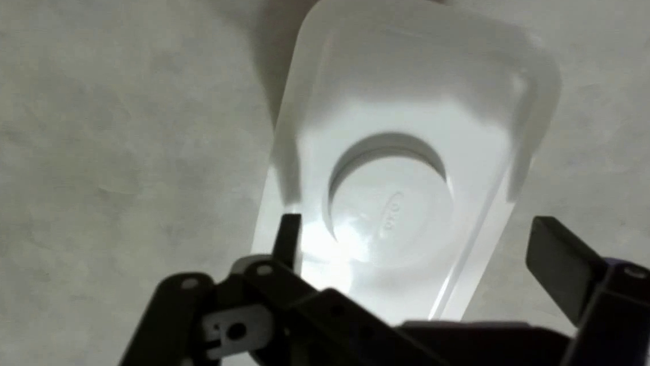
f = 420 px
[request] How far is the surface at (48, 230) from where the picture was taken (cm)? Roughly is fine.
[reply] 37 cm
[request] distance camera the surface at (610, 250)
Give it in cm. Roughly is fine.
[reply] 38 cm
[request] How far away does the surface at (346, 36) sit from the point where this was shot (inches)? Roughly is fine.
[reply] 7 in
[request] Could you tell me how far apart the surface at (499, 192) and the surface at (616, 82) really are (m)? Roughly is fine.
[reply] 0.22 m
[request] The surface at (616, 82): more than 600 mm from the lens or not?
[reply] no
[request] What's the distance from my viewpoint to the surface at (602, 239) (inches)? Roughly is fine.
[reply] 15 in
